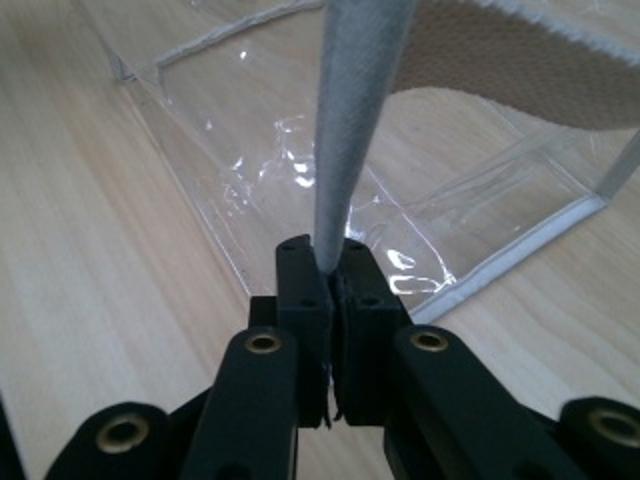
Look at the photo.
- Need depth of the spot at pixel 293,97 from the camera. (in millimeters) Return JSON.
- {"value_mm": 286}
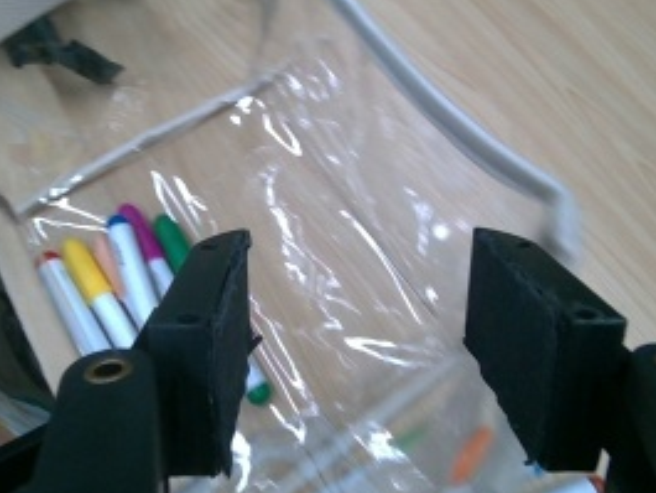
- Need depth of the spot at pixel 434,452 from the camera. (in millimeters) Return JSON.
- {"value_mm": 308}
